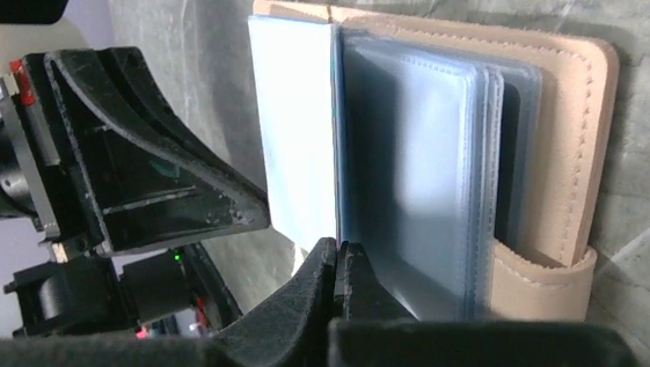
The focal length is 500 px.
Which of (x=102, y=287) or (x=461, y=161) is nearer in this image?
(x=461, y=161)

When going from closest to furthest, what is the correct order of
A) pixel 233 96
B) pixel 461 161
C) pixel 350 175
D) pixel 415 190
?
pixel 461 161 → pixel 415 190 → pixel 350 175 → pixel 233 96

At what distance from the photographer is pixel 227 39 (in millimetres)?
267

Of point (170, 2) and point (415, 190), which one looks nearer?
point (415, 190)

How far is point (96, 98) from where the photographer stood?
238mm

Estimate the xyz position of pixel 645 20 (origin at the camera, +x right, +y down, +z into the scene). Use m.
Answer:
(0.053, -0.027, 0.079)

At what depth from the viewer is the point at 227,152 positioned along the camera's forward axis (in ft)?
1.055

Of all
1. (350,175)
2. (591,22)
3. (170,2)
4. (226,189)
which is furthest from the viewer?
(170,2)

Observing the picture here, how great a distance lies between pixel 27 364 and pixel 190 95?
35.4 cm

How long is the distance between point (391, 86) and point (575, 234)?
6.0 cm

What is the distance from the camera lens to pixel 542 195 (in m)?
0.105

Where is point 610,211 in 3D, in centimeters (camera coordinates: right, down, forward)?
(5.6, 0.5, 9.4)

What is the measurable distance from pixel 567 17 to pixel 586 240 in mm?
44

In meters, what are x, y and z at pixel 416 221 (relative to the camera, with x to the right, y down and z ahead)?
(0.025, 0.010, 0.135)

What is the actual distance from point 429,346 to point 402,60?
0.101 m

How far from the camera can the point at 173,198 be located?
249 mm

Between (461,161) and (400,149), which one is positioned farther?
(400,149)

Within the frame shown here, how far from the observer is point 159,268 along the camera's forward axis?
48.8 centimetres

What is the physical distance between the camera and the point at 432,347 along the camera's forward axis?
1.26 inches

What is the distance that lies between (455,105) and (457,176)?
17 mm

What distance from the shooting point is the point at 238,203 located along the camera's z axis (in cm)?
24.1

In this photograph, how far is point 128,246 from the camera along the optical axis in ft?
0.837
